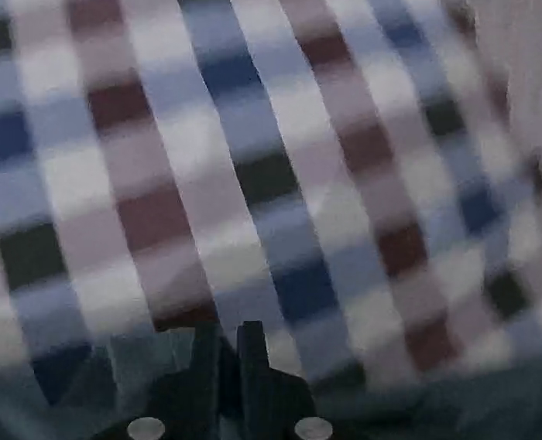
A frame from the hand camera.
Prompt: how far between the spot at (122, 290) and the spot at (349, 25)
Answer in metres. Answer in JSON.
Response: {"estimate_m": 0.159}

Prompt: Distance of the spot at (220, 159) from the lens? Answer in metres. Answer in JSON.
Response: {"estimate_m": 0.185}

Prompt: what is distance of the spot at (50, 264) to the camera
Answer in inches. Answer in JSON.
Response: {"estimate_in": 6.3}

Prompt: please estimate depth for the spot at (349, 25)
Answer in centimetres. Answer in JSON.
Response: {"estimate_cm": 21.6}

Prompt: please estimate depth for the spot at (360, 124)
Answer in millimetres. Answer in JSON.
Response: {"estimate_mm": 203}

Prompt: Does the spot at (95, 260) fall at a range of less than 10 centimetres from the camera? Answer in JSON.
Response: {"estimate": false}

